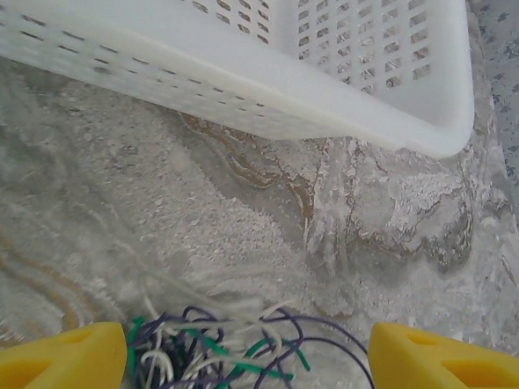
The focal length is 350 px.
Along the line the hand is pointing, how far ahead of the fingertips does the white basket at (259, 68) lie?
about 2.9 cm

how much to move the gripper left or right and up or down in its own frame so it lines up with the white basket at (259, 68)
0.3 cm to the right, 6.7 cm up

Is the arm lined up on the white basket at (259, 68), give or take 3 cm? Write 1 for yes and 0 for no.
0

